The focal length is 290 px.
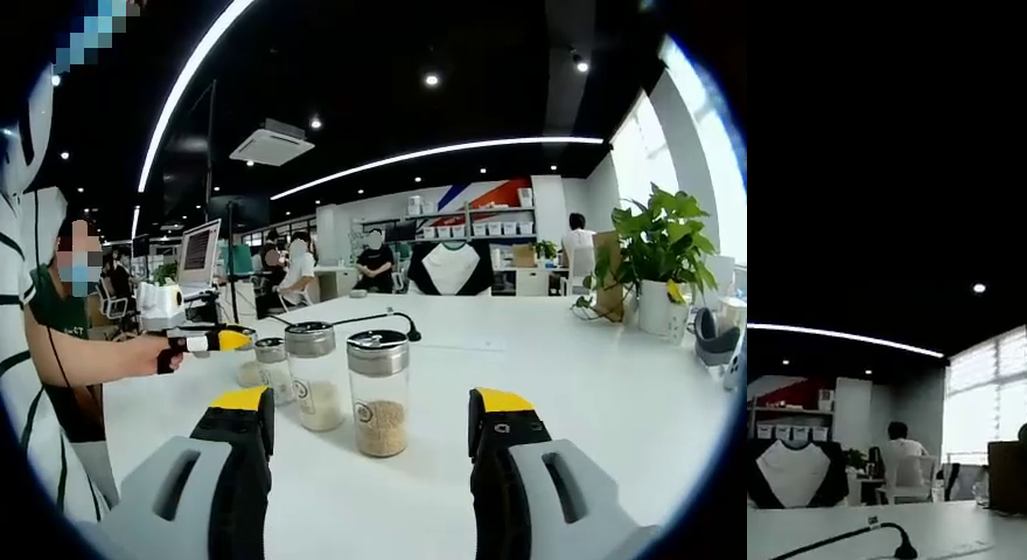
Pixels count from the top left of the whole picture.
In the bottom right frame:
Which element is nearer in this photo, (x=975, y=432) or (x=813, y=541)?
(x=813, y=541)

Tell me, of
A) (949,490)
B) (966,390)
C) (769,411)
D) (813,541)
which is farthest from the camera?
(769,411)

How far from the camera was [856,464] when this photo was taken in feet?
10.607

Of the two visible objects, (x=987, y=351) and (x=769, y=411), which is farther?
(x=769, y=411)

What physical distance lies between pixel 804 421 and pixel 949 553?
486.5 cm

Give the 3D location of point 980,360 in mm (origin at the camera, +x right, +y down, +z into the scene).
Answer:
(1275, -875, 3903)

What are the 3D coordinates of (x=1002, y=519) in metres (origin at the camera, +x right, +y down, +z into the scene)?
(0.337, 0.285, 0.762)

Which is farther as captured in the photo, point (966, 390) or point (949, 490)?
point (966, 390)

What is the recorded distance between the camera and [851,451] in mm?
3302

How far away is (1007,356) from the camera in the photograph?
11.236ft

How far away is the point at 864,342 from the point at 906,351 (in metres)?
0.764

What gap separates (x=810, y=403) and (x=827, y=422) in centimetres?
50.3

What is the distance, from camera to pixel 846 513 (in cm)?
85.5

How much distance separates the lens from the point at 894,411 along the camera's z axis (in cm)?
589.8

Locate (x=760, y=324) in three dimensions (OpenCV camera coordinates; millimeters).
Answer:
(-1638, -1268, 3324)

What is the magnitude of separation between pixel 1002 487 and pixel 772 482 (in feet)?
2.909

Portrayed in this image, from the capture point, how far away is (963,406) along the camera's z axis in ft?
13.557

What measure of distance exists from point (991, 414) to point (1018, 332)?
1122 millimetres

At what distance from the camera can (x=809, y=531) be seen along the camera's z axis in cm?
59.7

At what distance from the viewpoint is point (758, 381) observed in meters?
4.999

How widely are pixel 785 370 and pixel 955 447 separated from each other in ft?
11.021

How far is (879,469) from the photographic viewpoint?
10.125 feet

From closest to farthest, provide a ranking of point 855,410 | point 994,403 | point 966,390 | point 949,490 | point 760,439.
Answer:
point 760,439, point 949,490, point 994,403, point 966,390, point 855,410
